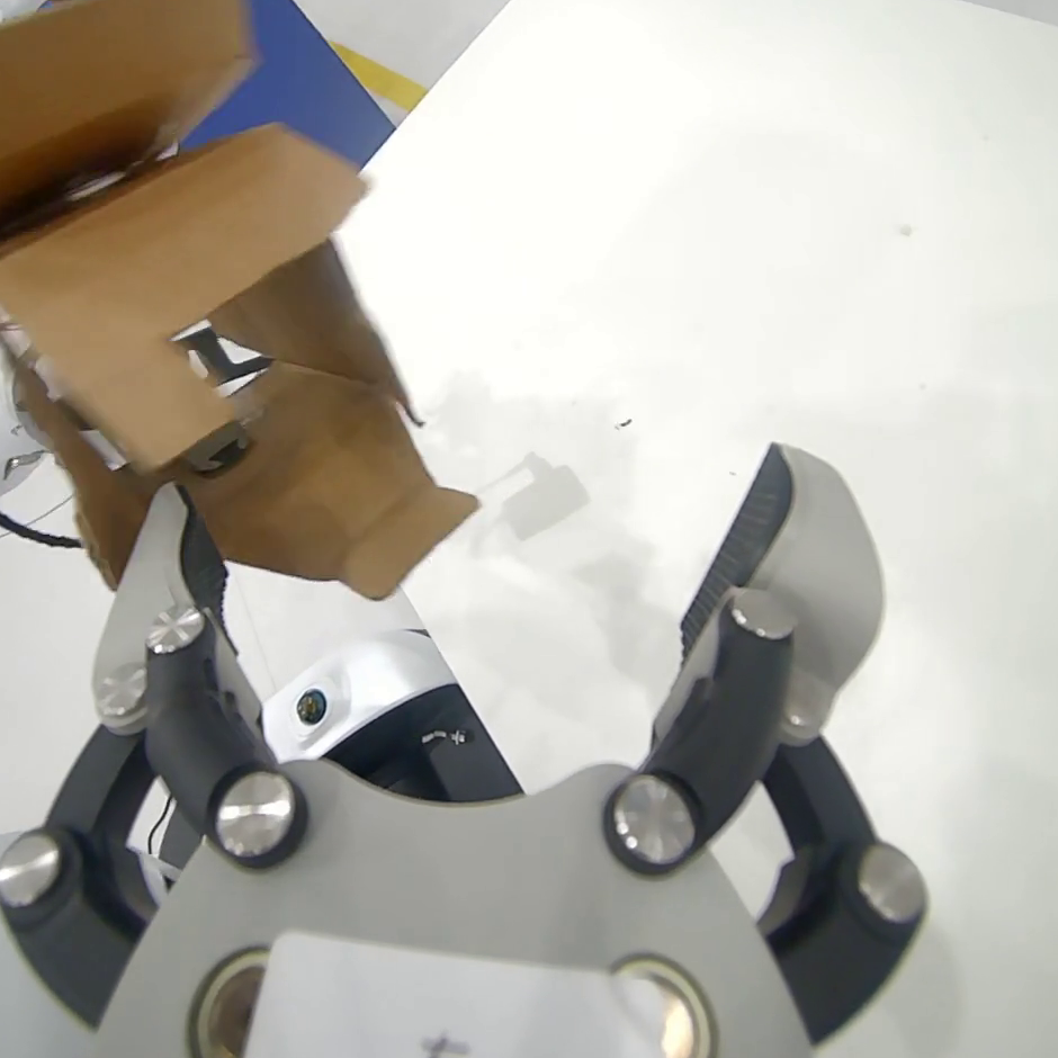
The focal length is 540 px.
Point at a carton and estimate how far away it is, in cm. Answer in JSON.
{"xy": [29, 135], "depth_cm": 9.3}
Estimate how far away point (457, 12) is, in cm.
185.2
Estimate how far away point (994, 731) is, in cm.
24.1
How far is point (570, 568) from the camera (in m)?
0.366
